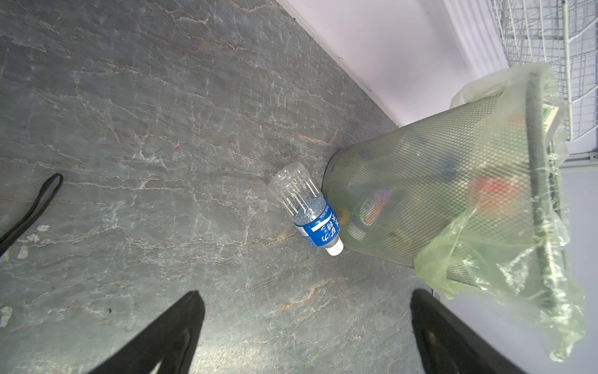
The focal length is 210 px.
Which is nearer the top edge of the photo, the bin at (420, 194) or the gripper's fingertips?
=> the bin at (420, 194)
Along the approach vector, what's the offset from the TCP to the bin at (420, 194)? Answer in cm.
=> 16.1
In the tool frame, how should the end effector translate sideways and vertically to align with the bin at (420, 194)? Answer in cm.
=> right 14.4, then down 3.8
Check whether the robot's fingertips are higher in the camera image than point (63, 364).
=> yes
